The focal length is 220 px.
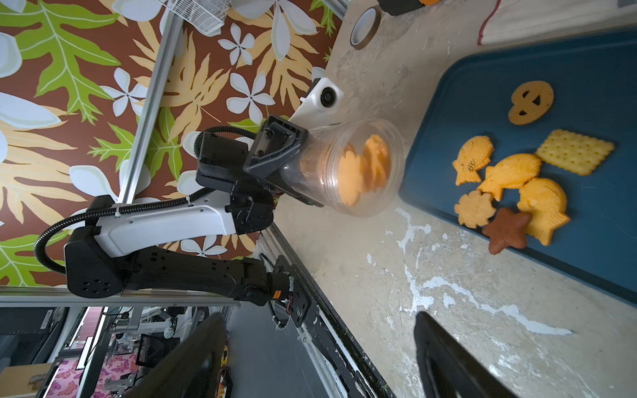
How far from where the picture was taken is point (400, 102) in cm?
43.3

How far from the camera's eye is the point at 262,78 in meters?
0.693

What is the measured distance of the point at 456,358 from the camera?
0.226ft

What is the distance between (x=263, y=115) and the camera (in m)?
0.726

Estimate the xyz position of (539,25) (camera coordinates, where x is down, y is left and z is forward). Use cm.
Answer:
(-19.4, -26.8, 26.9)

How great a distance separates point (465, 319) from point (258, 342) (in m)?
0.592

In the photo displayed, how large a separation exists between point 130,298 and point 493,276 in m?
0.869

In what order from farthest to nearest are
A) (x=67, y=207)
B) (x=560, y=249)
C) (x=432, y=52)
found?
1. (x=67, y=207)
2. (x=432, y=52)
3. (x=560, y=249)

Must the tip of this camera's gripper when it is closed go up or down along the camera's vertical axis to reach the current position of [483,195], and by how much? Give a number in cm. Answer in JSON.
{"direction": "up", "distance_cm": 5.4}

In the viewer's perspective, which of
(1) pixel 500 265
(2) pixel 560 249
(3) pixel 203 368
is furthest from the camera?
(1) pixel 500 265

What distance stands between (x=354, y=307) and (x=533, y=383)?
0.792 feet

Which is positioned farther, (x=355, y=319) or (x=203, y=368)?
(x=355, y=319)

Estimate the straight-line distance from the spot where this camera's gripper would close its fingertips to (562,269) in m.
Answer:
0.254

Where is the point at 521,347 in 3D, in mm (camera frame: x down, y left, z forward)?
(142, -209, 229)

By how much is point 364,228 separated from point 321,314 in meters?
0.199

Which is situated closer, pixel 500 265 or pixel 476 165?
pixel 500 265

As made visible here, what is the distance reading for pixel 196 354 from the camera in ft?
0.242

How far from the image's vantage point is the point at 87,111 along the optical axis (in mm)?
524

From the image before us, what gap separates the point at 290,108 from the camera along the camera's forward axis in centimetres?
76.4

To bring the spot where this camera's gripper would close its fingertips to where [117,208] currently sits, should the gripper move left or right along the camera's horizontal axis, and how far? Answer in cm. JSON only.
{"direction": "left", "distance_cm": 28.3}

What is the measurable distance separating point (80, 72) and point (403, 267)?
77.6cm

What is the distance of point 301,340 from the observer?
19.91 inches

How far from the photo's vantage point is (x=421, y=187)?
1.160 ft

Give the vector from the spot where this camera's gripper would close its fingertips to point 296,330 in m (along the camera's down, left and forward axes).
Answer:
(0.241, 0.049, 0.433)

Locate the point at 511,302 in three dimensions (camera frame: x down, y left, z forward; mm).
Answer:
(106, -210, 242)

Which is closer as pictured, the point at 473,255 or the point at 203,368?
the point at 203,368

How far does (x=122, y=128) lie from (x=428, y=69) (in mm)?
710
